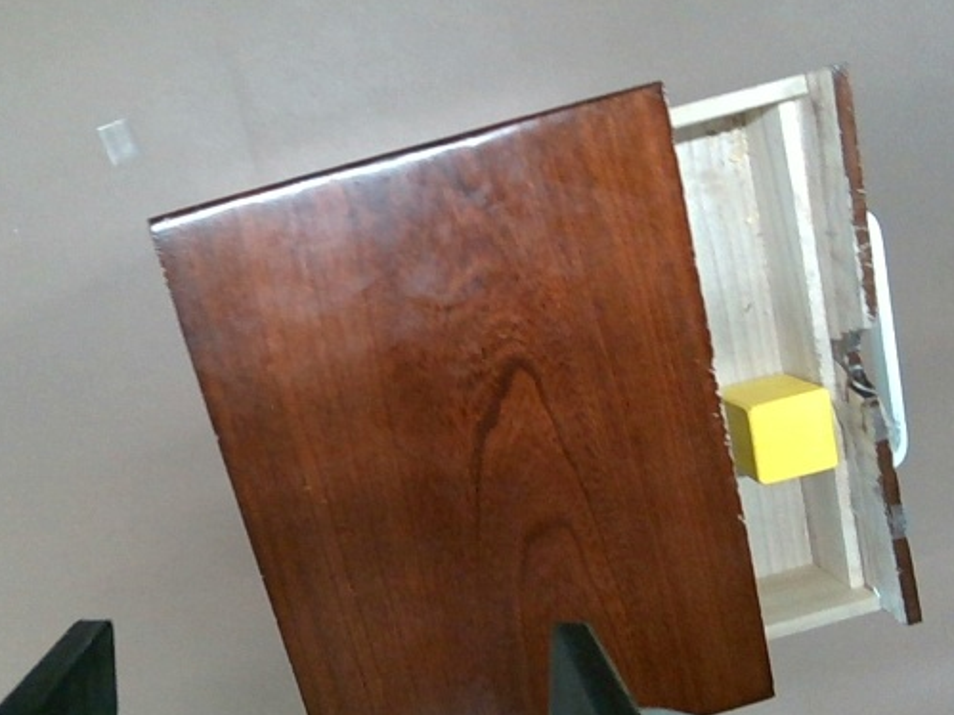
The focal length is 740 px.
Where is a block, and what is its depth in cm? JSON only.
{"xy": [775, 427], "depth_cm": 42.7}
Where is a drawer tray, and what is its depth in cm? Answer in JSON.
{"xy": [758, 276], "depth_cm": 45.9}
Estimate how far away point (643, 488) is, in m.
0.387
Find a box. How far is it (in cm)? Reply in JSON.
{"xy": [471, 448], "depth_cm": 38.2}
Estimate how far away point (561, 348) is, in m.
0.373
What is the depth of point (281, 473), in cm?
38.2
